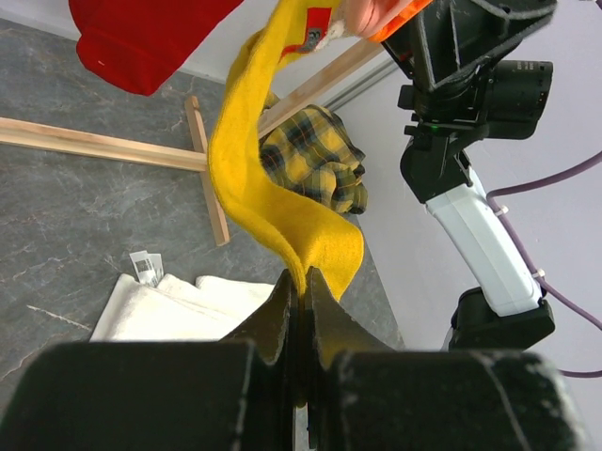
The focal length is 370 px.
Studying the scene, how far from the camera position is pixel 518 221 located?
0.804m

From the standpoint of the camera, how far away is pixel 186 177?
0.600 metres

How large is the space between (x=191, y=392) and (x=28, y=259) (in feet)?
1.526

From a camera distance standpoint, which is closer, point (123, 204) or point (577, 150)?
point (123, 204)

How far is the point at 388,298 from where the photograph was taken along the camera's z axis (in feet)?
3.194

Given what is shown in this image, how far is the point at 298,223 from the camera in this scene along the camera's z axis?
164 mm

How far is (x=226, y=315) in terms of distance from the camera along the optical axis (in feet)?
1.716

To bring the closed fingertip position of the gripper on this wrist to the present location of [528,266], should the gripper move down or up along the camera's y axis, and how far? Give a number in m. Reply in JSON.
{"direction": "down", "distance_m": 0.029}

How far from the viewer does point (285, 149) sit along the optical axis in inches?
29.85

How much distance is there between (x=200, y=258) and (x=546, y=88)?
1.569ft

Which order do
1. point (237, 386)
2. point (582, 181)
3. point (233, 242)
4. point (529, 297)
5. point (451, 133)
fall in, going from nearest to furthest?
point (237, 386), point (451, 133), point (529, 297), point (233, 242), point (582, 181)

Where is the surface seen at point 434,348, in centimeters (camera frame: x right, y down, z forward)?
(1.2, 1.1, 3.3)

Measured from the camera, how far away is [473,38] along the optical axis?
0.260 metres

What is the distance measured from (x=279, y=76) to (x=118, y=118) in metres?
0.420

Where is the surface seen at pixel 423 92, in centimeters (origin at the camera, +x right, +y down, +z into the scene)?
(11.3, -12.9, 35.2)

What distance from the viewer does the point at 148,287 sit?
45.0cm

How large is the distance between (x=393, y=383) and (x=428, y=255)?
94.2 centimetres

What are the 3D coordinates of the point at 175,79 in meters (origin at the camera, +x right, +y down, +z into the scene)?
(-0.236, -0.267, 0.659)

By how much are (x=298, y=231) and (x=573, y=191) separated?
80.5 centimetres

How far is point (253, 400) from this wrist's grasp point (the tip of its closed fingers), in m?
0.109

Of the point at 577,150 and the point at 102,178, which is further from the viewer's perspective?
the point at 577,150

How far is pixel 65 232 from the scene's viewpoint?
431 mm

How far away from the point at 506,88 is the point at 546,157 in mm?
543

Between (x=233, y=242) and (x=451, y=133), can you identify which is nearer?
(x=451, y=133)

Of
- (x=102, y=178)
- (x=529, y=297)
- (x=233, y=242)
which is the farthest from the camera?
(x=233, y=242)

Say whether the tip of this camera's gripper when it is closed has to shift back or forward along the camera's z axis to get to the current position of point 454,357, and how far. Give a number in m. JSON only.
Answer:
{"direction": "back", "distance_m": 0.116}

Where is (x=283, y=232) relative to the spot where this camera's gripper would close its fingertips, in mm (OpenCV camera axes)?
(-8, -16, 10)
